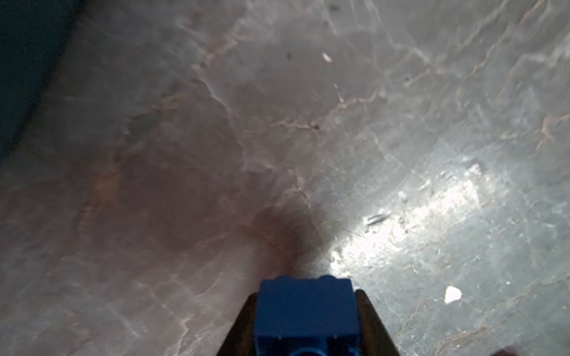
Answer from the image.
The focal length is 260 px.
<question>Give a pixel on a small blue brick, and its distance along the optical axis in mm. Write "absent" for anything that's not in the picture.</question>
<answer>[306, 313], 81 mm</answer>
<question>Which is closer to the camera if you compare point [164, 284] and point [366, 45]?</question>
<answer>point [366, 45]</answer>
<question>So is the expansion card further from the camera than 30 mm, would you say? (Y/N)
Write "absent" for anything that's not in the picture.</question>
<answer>absent</answer>
